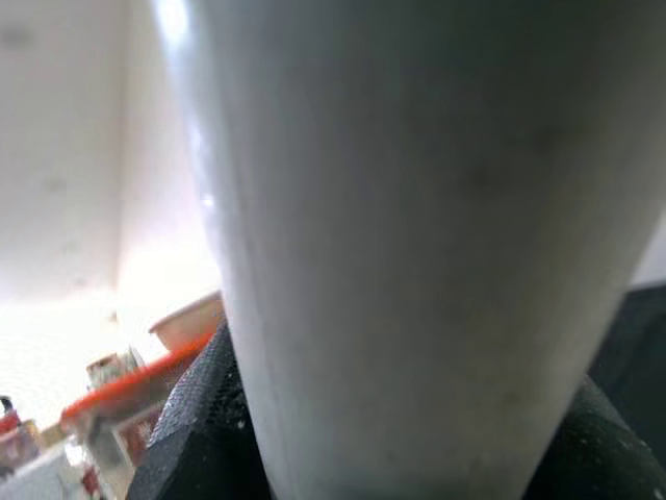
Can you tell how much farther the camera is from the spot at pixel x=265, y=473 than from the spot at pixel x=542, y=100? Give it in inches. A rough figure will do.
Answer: 1 inch
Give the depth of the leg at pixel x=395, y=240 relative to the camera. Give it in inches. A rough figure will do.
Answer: 2 inches
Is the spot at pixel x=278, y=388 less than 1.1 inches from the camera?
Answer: nope
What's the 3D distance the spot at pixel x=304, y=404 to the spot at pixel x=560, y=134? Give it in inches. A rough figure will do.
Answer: 2 inches
